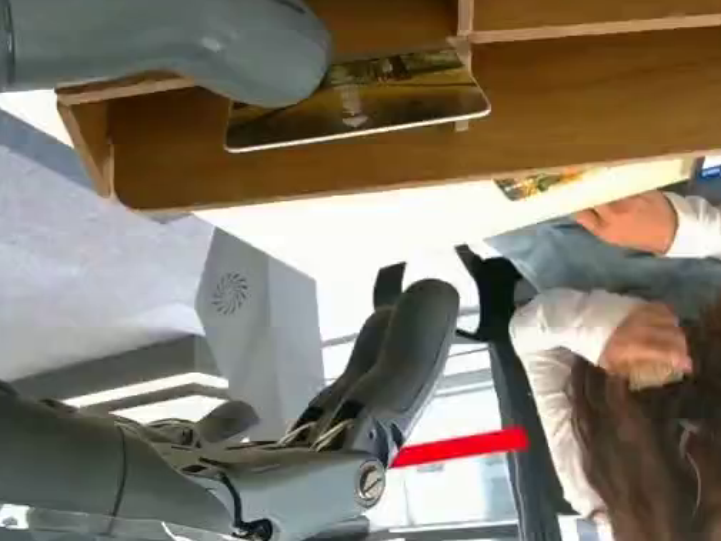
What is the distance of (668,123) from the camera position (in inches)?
6.79

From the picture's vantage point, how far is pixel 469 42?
5.85 inches

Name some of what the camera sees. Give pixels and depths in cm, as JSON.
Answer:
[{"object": "box", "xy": [571, 124], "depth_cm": 17.1}, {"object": "card", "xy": [357, 94], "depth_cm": 13.5}]

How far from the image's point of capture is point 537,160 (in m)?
0.166

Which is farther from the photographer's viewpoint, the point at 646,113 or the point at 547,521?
the point at 547,521

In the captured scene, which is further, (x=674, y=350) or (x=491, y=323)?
(x=491, y=323)

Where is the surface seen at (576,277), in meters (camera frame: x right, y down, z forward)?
(0.290, 0.010, 0.855)

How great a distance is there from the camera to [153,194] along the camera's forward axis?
0.515ft

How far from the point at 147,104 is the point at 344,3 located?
60 mm

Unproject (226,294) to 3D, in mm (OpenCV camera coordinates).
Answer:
(-284, 52, 1286)

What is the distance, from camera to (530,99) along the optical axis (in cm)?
17.4

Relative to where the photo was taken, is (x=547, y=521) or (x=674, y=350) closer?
(x=674, y=350)

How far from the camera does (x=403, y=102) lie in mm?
132

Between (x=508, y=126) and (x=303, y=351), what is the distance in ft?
3.724

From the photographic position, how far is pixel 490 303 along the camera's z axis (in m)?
1.148

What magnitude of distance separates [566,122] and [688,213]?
51.6 centimetres

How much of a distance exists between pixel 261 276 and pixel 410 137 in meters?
1.118

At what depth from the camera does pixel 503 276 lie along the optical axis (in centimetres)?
115.9
